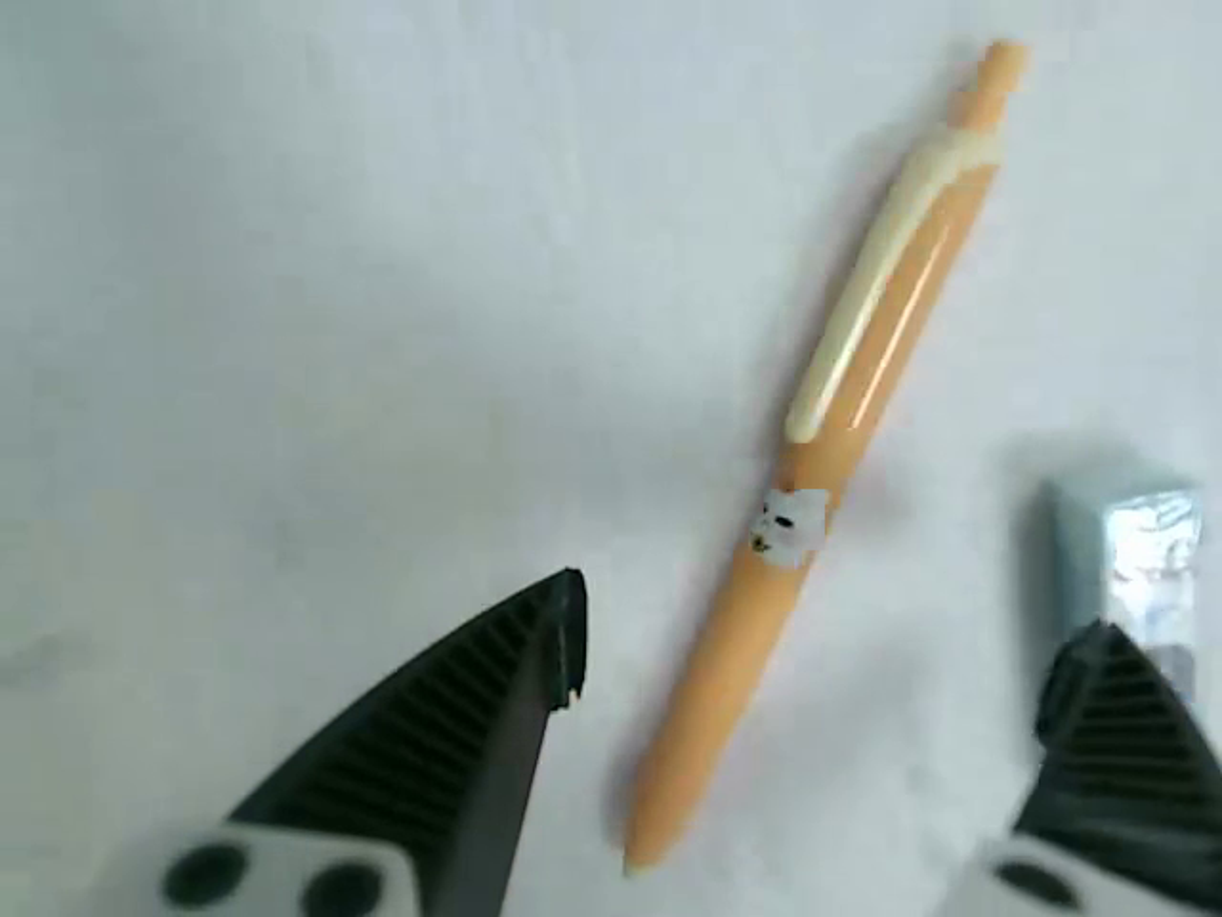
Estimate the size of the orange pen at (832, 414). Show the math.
Real size ≈ 16.6 cm
Edges: (624, 861), (1006, 42)
Apparent size = √((1006 − 624)² + (861 − 42)²) = 904 px
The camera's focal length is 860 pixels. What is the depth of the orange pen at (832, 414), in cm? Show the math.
Depth = focal length × real size / apparent size = 860 × 16.6 / 904 = 15.8 cm
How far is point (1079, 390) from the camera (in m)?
0.148
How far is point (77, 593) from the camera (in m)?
0.163
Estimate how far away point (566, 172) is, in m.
0.137
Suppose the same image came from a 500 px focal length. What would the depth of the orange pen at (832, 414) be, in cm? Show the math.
Depth = focal length × real size / apparent size = 500 × 16.6 / 904 = 9.2 cm
